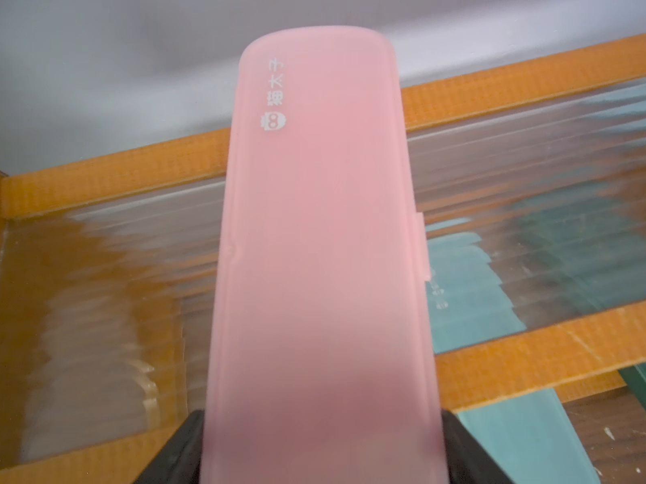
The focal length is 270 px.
The spot at pixel (376, 237) is at a depth of 9.5 cm.
In this image, the depth of the spot at pixel (599, 76) is roughly 14.1 cm.
Looking through the camera, the spot at pixel (395, 78) is about 12.2 cm away.
Between the spot at pixel (563, 95) and the spot at pixel (91, 88), the one more in the foreground is the spot at pixel (563, 95).
The camera's distance to the spot at pixel (398, 440) comes out to 7.2 cm.
The distance from the camera to the spot at pixel (384, 166) is 10.4 cm.
The actual distance between the spot at pixel (384, 166) and the spot at pixel (376, 237) is close to 2.8 cm.
